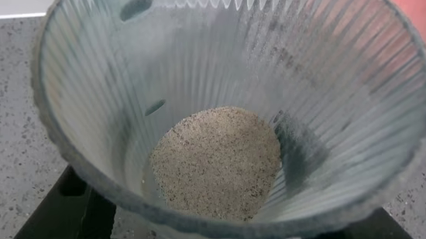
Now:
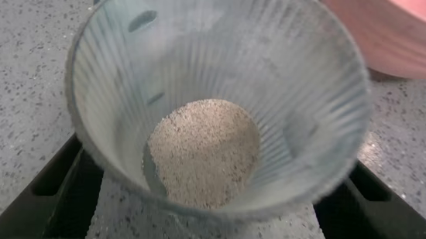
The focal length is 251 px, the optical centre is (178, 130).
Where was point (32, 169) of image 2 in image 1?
hidden
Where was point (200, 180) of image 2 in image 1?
[214, 200]
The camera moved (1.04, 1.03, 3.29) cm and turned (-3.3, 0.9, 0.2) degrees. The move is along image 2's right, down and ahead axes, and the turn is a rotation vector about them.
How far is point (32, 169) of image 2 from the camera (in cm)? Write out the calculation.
In image 1: hidden, so can't triangulate
Depth ≈ 16.3 cm
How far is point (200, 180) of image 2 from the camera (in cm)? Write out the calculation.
In image 1: (214, 200)
Lens distortion: small
Corrected for the turn = (214, 200) rotated by (3.3, -0.9, -0.2) degrees = (210, 184)
Parallax in x = 210 − 200 = 10 px
Pixels from centre = 210 − 178 = 32 px
Depth = (focal length × move right − pixels from centre × move ahead) / parallax = (251 × 1.04 − 32 × 3.29) / 10 = (261.04 − 105.28) / 10 = 155.76 / 10 = 15.6 cm
